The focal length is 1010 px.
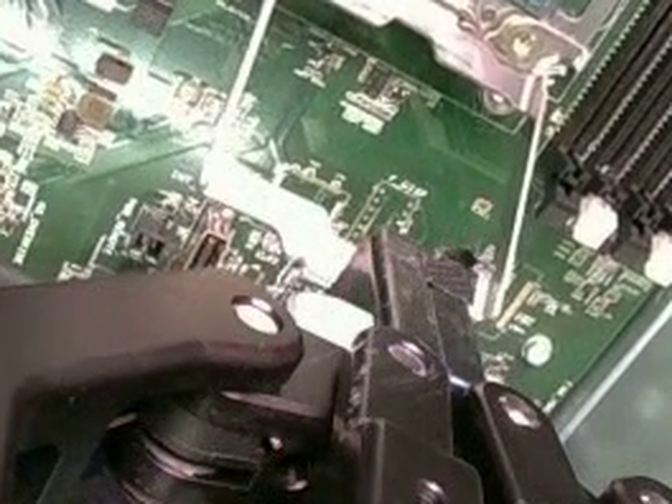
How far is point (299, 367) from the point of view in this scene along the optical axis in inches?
4.82

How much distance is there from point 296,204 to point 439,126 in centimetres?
3.7

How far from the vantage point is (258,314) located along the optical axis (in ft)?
0.380

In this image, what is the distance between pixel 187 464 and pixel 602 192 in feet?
0.467

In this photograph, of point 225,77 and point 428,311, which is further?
point 225,77

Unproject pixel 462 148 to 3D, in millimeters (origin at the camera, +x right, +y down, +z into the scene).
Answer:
(28, -23, 232)

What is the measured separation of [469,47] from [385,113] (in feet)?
0.085

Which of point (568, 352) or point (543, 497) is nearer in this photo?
point (543, 497)

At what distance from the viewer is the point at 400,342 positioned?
128 mm

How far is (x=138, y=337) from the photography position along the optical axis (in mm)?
99

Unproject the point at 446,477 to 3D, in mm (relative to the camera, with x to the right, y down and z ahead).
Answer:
(11, 22, 98)

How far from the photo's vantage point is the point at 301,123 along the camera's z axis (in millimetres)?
227

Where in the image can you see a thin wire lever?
(248, 62)

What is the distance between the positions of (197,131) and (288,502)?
128mm

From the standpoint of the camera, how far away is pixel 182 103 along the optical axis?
0.223m

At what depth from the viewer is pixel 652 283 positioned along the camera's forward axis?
252 mm

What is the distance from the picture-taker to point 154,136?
226 millimetres
